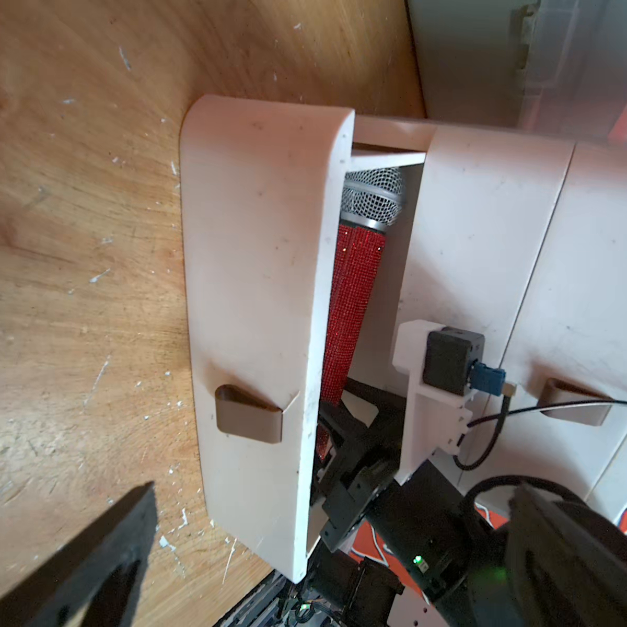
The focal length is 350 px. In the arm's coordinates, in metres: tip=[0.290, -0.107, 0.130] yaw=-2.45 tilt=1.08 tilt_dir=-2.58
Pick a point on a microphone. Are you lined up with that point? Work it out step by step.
Microphone: pixel (366, 212)
Spot straight below the gripper: (76, 358)
Gap right in the picture ≈ 0.179 m
Gap up in the picture ≈ 0.009 m
Picture right, in the arm's axes = (cos(yaw), sin(yaw)) = (cos(-2.45), sin(-2.45)) = (-0.770, -0.638)
Picture up, in the arm's axes = (-sin(yaw), cos(yaw)) = (0.638, -0.770)
Move = gap right · picture right + gap up · picture up = 0.179 · (-0.770, -0.638) + 0.009 · (0.638, -0.770) = (-0.132, -0.121) m
Goal = tip + move = (0.290, -0.107) + (-0.132, -0.121) = (0.158, -0.228) m
Length of the move = √((-0.132)² + (-0.121)²) = 0.179 m
Lined up (within 0.02 m)? 0.179 ≥ 0.02, so no
